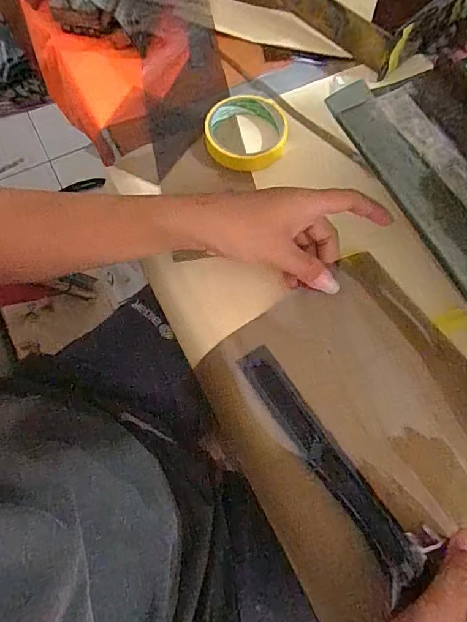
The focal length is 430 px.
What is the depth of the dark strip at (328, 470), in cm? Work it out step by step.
Opposite edges: (260, 346), (410, 587)
Actual size: about 22.9 cm
Apparent size = sqrt((410 - 260)^2 + (587 - 346)^2) = 284 px
Distance = focal length * actual size / apparent size = 430 * 22.9 / 284 = 34.7 cm
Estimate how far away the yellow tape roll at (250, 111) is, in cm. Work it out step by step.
Opposite edges: (204, 133), (288, 133)
Actual size: about 9.1 cm
Apparent size = 288 - 204 = 84 px
Distance = focal length * actual size / apparent size = 430 * 9.1 / 84 = 46.6 cm
